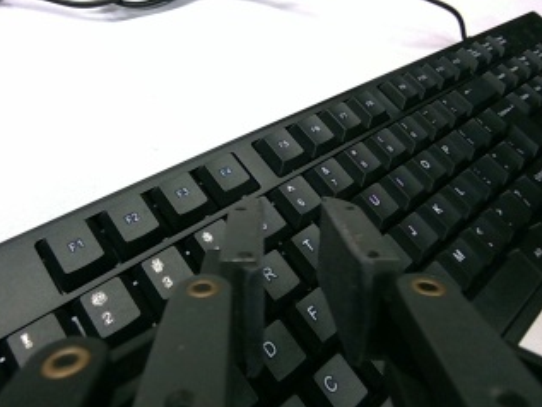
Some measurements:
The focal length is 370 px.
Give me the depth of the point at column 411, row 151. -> 6.7 in
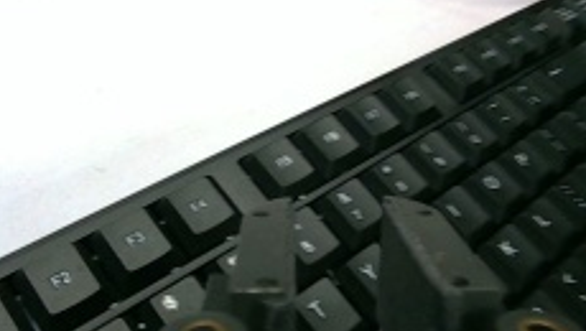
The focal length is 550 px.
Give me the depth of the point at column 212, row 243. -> 5.4 in
